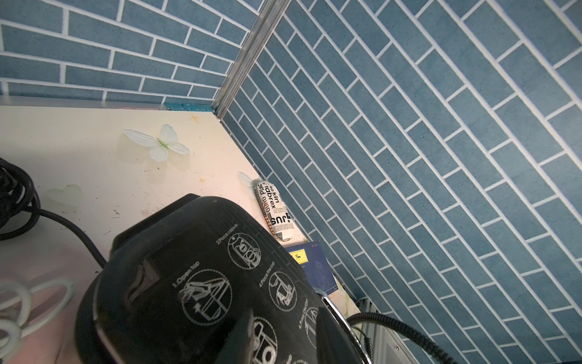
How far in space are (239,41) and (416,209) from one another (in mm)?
579

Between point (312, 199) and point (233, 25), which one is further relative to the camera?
point (312, 199)

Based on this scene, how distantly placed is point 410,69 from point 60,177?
0.616 meters

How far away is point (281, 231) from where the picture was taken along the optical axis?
1.577ft

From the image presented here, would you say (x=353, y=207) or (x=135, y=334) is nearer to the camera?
(x=135, y=334)

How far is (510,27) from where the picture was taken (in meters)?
0.338

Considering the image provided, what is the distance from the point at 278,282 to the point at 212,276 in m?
0.036

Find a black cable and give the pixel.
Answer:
(62,220)

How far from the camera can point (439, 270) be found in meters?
0.505

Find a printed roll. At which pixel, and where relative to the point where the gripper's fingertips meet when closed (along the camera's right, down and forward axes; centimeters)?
(276, 211), offset (-1.9, -1.2, 40.1)

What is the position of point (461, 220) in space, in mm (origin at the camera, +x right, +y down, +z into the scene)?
(394, 52, 452)

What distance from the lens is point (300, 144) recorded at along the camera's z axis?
565mm

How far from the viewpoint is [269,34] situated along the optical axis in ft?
1.671

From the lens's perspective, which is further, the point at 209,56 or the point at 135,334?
the point at 209,56

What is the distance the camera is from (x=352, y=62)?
451mm

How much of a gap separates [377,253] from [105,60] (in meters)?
0.709

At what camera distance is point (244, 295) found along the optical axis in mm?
95

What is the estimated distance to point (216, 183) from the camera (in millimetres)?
457

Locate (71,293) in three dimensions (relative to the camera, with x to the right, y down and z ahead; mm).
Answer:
(-239, 102, 227)
